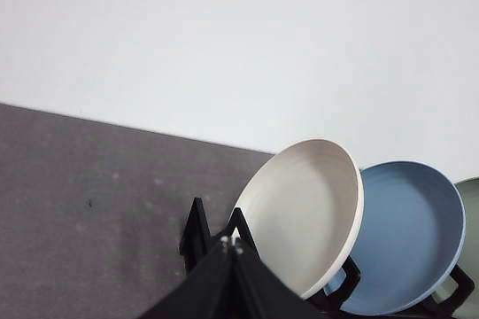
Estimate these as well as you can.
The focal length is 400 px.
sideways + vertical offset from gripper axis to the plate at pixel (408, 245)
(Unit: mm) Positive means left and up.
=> -204, -172
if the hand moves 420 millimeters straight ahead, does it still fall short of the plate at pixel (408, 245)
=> no
